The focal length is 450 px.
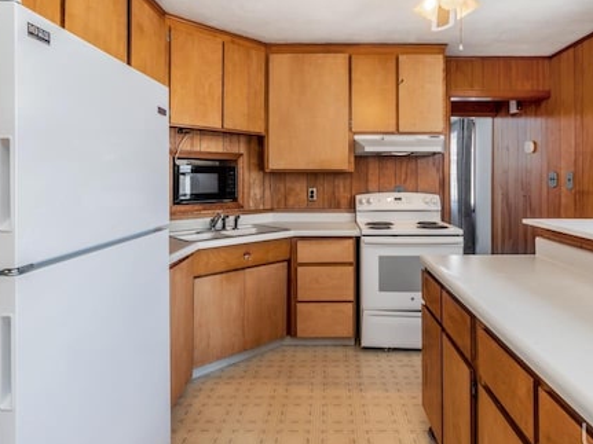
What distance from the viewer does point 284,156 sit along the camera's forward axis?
3.53 meters

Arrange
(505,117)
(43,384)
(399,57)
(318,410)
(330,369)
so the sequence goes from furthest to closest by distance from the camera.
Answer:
(505,117)
(399,57)
(330,369)
(318,410)
(43,384)

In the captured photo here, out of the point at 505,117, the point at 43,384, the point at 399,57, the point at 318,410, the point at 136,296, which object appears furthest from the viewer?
the point at 505,117

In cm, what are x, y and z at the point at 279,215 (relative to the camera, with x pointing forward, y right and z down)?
(382, -13, -6)

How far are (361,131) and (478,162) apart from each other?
122 inches

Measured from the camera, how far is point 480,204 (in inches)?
232

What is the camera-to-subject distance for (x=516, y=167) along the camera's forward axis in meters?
4.47

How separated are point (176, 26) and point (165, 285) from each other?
2033 mm

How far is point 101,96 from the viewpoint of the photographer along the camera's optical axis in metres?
1.16

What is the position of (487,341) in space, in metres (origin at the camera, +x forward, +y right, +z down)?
(1.18, 0.52, 0.32)

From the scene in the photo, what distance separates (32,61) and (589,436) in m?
1.20

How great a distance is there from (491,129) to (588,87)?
6.01 feet

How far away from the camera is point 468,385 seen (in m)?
1.36

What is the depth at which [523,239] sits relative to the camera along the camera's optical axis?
4.30 meters

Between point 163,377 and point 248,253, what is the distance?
1461 millimetres

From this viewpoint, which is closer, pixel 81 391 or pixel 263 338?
pixel 81 391

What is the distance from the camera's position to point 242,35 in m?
3.33

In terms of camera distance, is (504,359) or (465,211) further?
(465,211)

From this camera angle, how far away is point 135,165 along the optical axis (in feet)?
4.55

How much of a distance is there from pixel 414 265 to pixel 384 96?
1.35 metres

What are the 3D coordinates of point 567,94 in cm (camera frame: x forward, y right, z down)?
(357, 226, -107)

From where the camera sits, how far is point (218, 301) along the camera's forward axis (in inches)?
114
